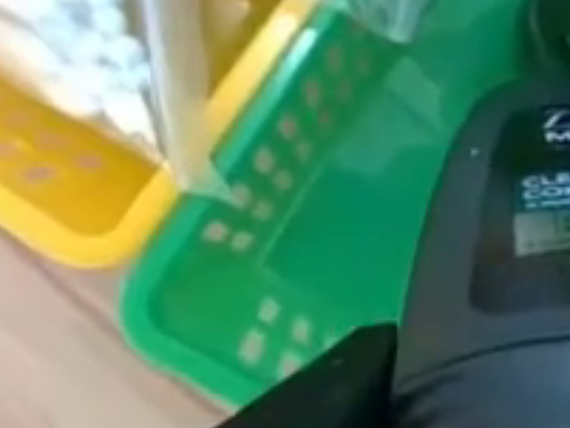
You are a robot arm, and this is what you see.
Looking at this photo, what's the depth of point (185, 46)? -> 0.139 metres.
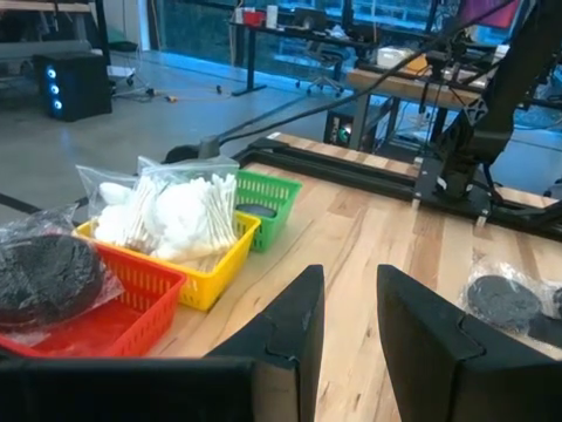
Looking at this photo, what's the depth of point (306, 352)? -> 0.061 metres.
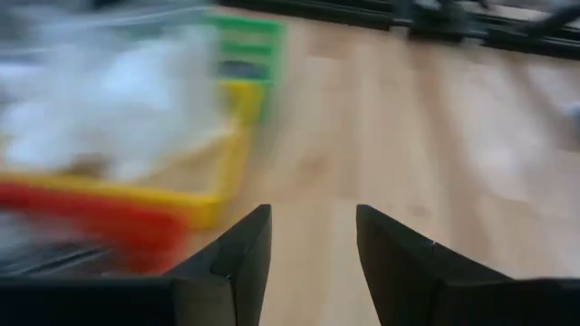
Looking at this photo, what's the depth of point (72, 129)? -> 0.174 metres.
